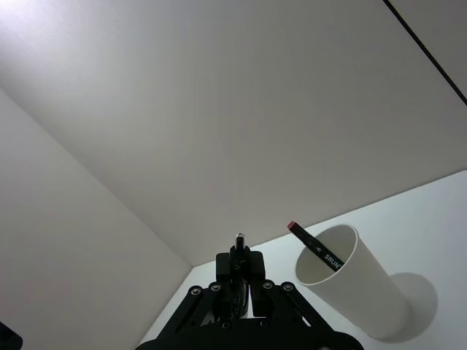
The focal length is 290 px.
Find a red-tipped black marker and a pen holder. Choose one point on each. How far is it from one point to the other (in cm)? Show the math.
Red-tipped black marker: pixel (314, 244), depth ≈ 35.6 cm
Pen holder: pixel (359, 291), depth ≈ 29.1 cm
Difference in the image plane ≈ 4.3 cm
Depth difference = 35.6 − 29.1 = 6.5 cm
Distance = √(difference in the image plane² + depth difference²) = √(4.3² + 6.5²) = 7.8 cm
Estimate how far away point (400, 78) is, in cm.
39.8
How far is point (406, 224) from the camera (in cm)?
43.9
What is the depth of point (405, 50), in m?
0.375
